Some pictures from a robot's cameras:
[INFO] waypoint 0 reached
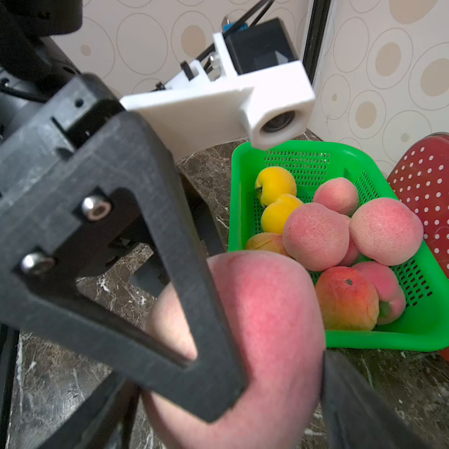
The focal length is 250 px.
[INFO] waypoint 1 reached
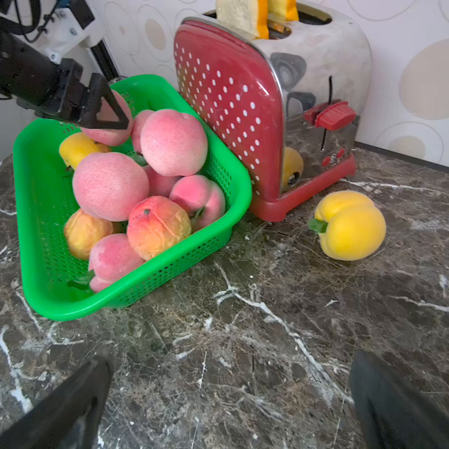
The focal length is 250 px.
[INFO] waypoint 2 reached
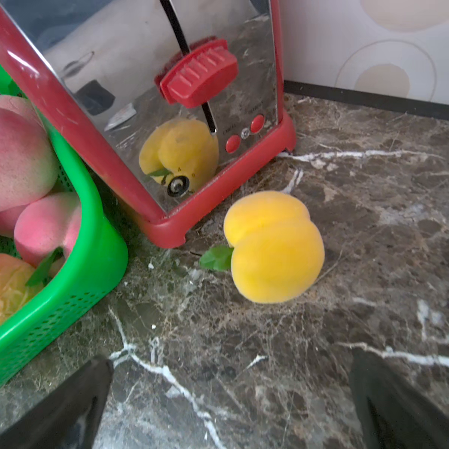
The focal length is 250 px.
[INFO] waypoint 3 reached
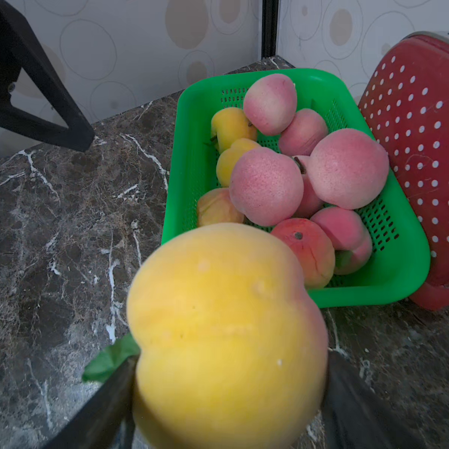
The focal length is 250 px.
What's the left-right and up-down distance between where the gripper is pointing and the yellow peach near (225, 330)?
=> Left: 3 millimetres and up: 28 millimetres.
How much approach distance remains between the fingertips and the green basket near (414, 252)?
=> 143 millimetres.
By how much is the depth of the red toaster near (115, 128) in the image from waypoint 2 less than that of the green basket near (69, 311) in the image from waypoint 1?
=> 91 millimetres.
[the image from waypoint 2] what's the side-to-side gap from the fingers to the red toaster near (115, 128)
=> Left: 70 millimetres.
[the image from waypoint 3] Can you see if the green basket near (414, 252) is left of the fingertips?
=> No.
